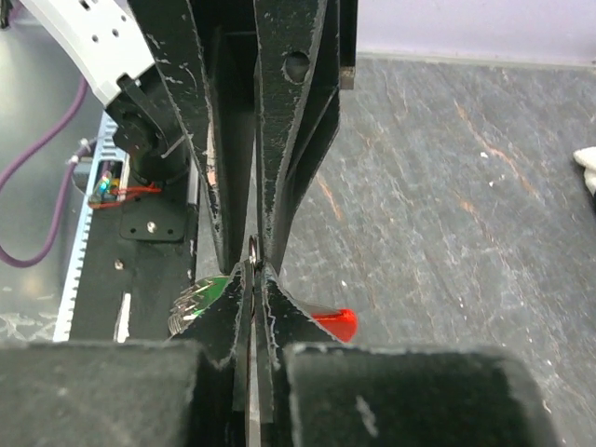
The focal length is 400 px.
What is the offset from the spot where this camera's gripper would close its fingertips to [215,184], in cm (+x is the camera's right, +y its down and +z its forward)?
(-1.3, -3.1, -0.8)

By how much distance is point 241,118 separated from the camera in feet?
0.516

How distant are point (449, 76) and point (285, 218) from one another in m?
0.589

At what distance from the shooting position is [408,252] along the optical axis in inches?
18.83

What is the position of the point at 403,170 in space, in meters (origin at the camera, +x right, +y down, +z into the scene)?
(0.135, -0.068, 0.536)

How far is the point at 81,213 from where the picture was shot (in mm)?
426

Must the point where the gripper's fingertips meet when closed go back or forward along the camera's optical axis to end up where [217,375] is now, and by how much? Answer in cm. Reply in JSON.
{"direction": "back", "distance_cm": 10.5}

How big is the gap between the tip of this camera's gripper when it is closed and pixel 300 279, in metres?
0.293

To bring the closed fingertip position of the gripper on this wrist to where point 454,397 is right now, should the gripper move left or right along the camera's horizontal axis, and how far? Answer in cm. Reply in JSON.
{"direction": "right", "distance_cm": 2.8}

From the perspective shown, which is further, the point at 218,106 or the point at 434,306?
the point at 434,306

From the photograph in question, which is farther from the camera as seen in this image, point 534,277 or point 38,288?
point 534,277

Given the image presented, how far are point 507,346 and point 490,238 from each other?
0.129 m

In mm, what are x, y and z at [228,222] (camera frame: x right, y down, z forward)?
(-26, -1, 147)

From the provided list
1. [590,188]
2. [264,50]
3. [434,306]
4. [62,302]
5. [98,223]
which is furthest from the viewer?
[590,188]

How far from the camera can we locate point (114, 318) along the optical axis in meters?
0.379

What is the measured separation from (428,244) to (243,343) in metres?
0.441

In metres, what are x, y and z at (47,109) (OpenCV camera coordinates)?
(-0.322, -0.147, 0.486)

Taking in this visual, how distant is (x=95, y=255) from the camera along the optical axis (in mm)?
404

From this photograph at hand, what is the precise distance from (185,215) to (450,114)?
40.9 cm

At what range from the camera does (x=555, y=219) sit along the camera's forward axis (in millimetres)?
539

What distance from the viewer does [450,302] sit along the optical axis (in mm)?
457

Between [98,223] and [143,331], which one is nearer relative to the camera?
[143,331]

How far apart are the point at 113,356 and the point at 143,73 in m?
0.359

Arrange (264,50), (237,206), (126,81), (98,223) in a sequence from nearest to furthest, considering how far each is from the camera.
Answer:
(264,50)
(237,206)
(126,81)
(98,223)

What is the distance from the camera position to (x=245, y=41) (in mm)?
144

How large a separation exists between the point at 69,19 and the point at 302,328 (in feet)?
1.126

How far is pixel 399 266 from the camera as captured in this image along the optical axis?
0.467 meters
